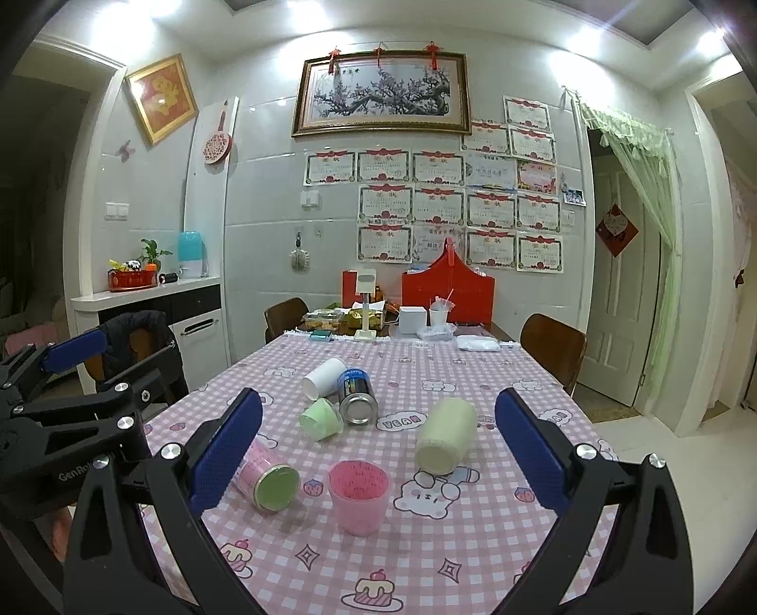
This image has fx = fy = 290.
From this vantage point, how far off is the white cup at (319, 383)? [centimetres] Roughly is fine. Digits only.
54
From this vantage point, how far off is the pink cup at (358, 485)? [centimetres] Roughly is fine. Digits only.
29
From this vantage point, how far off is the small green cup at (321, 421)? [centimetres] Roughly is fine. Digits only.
41
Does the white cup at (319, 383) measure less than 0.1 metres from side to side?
Yep.
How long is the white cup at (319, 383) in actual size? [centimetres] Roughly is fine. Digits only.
10
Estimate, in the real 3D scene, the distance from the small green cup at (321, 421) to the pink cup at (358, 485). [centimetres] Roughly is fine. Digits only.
14
